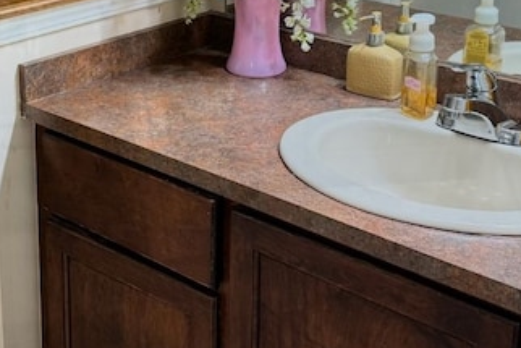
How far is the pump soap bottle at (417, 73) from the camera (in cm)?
167.9
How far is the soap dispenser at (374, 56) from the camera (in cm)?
178.2
